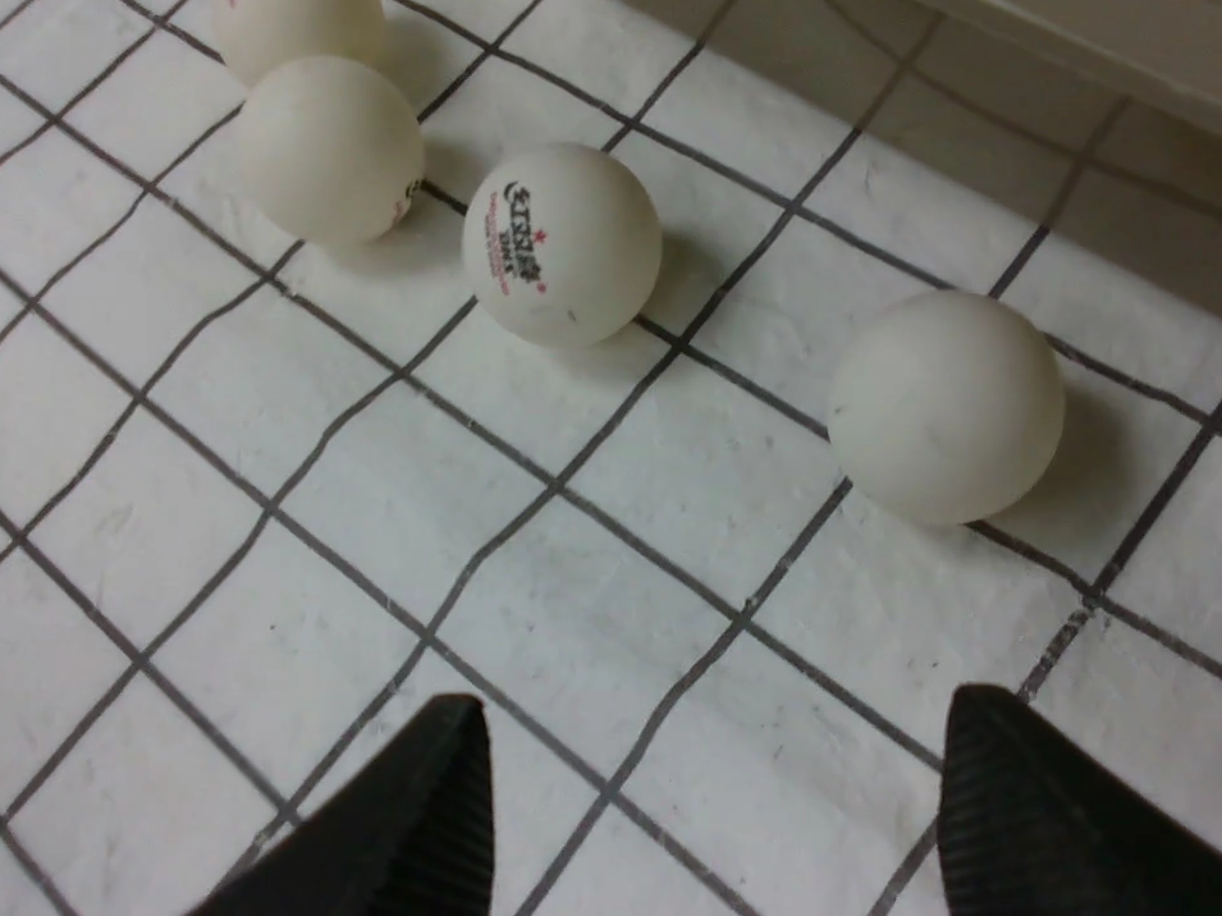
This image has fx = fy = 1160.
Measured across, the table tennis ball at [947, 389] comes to 3.8cm.
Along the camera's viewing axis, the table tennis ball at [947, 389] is 18.6cm out.
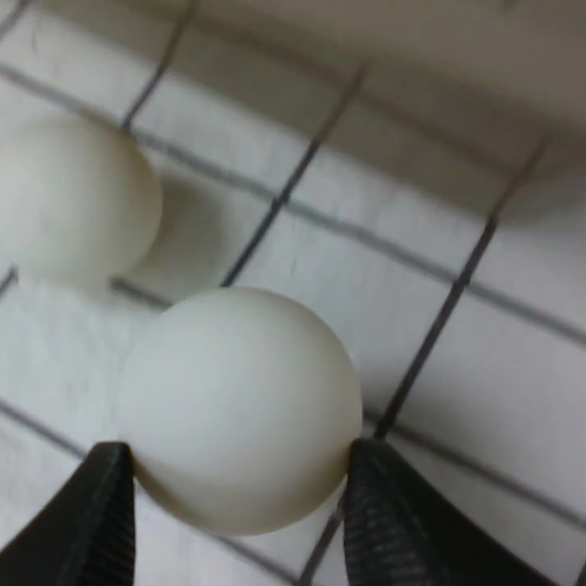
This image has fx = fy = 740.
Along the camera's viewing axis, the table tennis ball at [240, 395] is 10.6cm out.
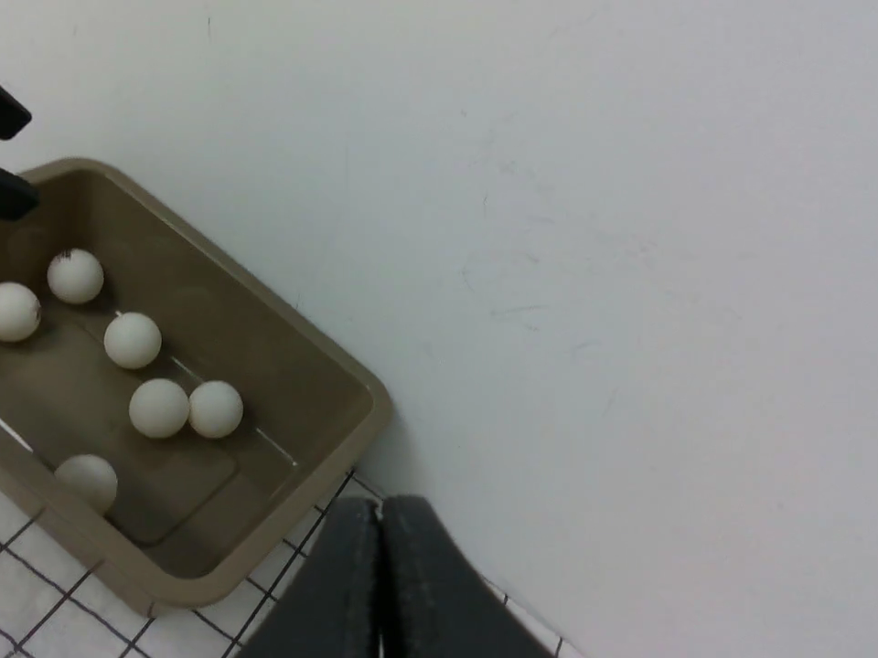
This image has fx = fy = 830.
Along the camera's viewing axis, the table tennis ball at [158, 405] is 56.3cm out.
